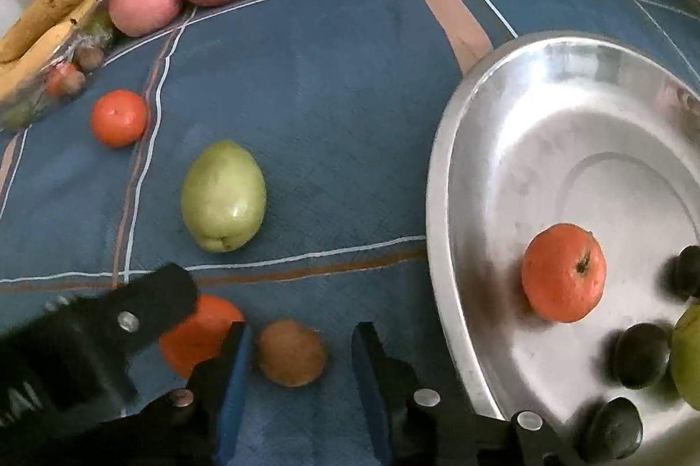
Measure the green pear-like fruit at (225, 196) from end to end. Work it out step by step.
Actual size ≈ 3.6 cm
Endpoints: (181, 196), (265, 196)
Size in the image = 265 − 181 = 84 px
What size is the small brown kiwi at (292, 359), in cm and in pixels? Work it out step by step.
Actual size ≈ 2.5 cm
Endpoints: (274, 322), (305, 384)
Size in the image = √((305 − 274)² + (384 − 322)²) = 69 px
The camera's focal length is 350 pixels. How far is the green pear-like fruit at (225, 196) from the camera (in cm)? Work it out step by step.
Depth = focal length × actual size ÷ size in the image = 350 × 3.6 ÷ 84 = 15.0 cm
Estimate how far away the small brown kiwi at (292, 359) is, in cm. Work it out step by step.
Depth = focal length × actual size ÷ size in the image = 350 × 2.5 ÷ 69 = 12.7 cm
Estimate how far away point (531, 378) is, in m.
0.10
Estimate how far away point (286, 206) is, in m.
0.16
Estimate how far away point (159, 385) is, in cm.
14.4
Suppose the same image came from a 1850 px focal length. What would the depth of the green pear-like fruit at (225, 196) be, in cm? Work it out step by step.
Depth = focal length × actual size ÷ size in the image = 1850 × 3.6 ÷ 84 = 79.3 cm
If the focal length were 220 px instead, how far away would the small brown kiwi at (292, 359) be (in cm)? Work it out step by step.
Depth = focal length × actual size ÷ size in the image = 220 × 2.5 ÷ 69 = 8.0 cm
